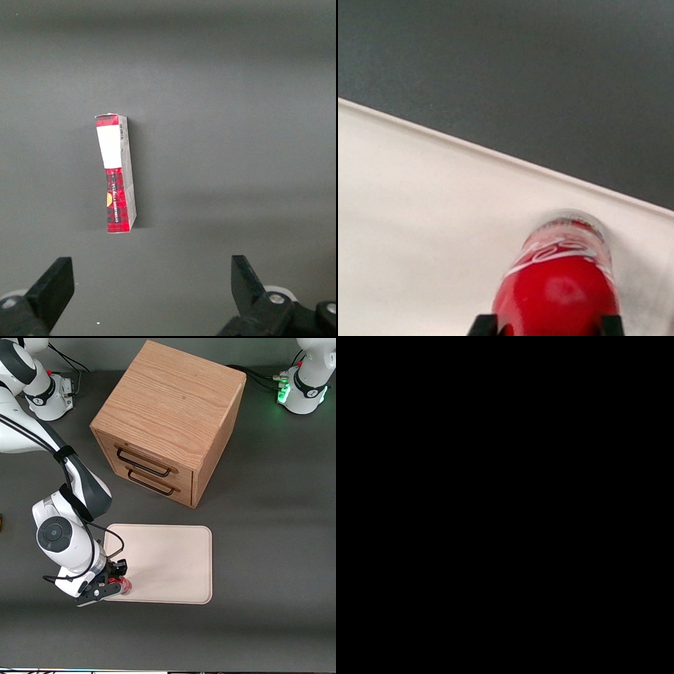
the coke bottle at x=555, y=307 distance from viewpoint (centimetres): 14.7
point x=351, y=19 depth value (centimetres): 32.4
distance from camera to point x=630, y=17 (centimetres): 28.8
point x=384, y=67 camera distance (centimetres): 31.7
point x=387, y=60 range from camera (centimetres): 31.7
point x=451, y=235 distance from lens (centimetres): 30.2
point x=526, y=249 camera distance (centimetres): 20.5
